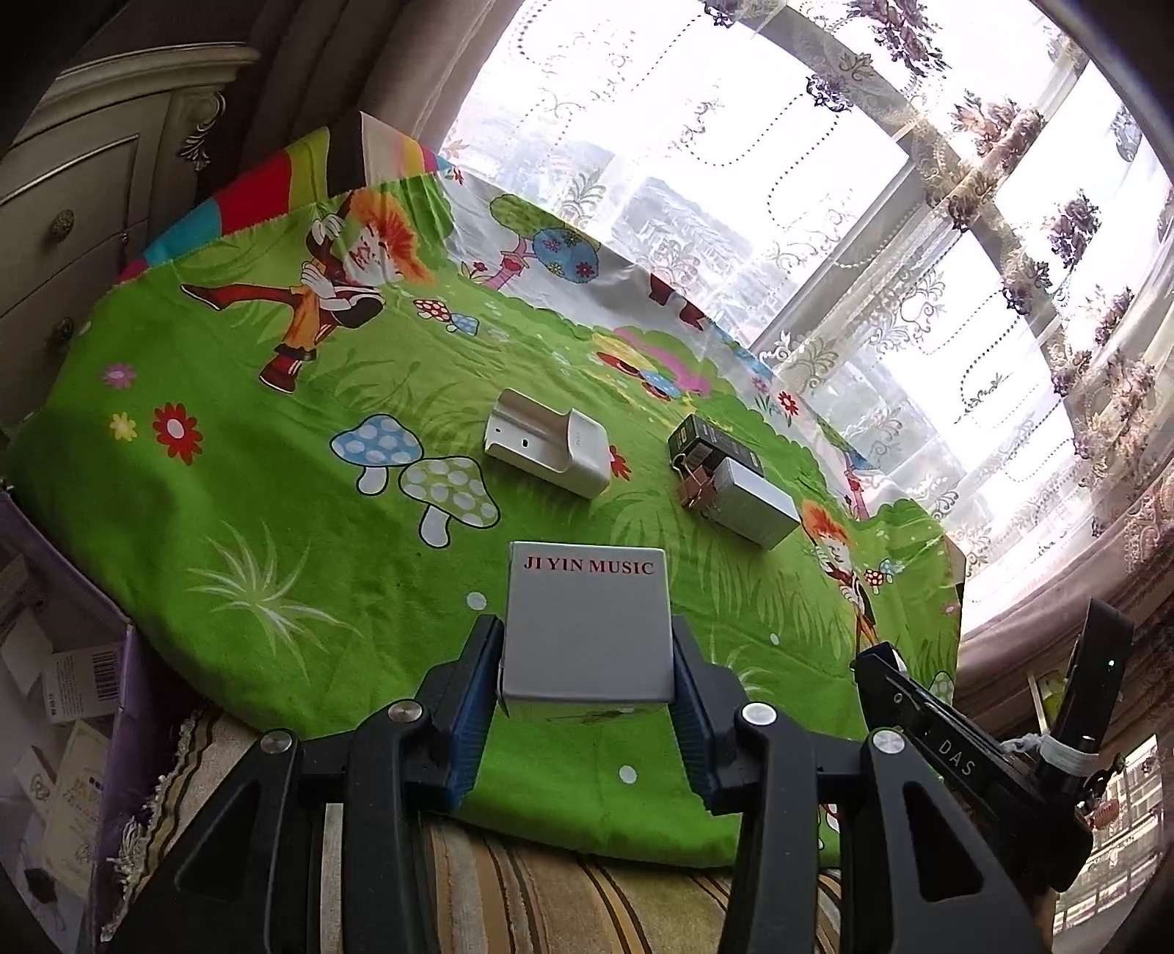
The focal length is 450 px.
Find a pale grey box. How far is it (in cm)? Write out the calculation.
Position in the image: (588, 630)
Edge pixels: (505, 628), (670, 637)
Size in the image = √((670 - 505)² + (637 - 628)²) = 165 px
Physical size ≈ 3.7 cm
Distance = focal length · physical size / size in the image = 450 · 3.7 / 165 = 10.1 cm
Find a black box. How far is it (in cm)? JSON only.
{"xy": [698, 442], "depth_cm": 36.6}
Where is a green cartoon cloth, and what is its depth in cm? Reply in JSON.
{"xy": [254, 445], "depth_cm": 18.5}
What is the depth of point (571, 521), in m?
0.277
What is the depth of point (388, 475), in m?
0.224
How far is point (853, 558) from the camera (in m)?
0.509
